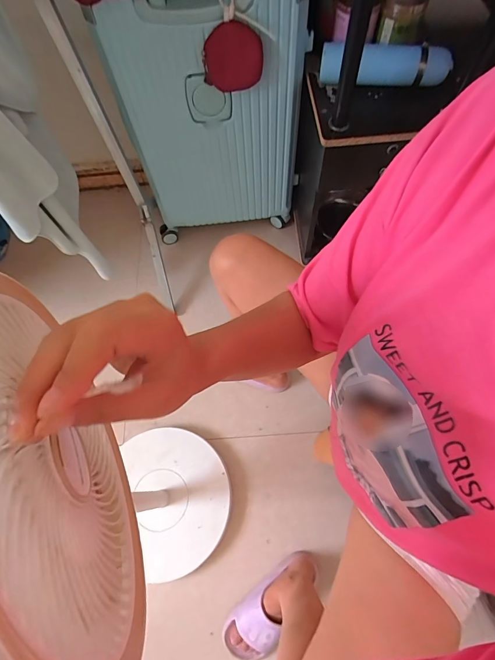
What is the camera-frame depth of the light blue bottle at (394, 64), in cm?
70.2
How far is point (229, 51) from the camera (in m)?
0.674
